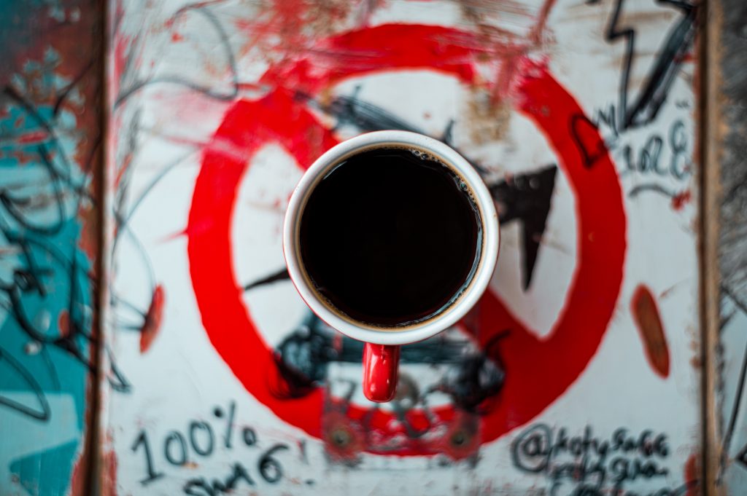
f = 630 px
(1) How about the coffee cup located at (390,245), does it exceed 20 centimeters across? Answer yes or no.
Solution: no
(2) would the white ceramic cup located at (395,334) be more than 10 centimeters across
Answer yes or no.
Solution: no
(3) Where along the depth axis is the coffee cup located at (390,245), counting from the camera?
Solution: 25.9 centimeters
